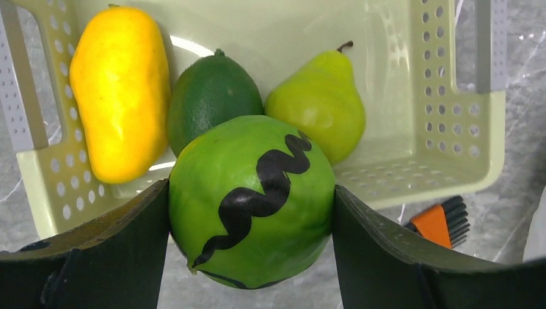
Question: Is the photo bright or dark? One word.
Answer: Bright

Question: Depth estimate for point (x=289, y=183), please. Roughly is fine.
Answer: It's 5 inches away.

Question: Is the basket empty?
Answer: No, it has items inside.

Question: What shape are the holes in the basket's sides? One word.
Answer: Round

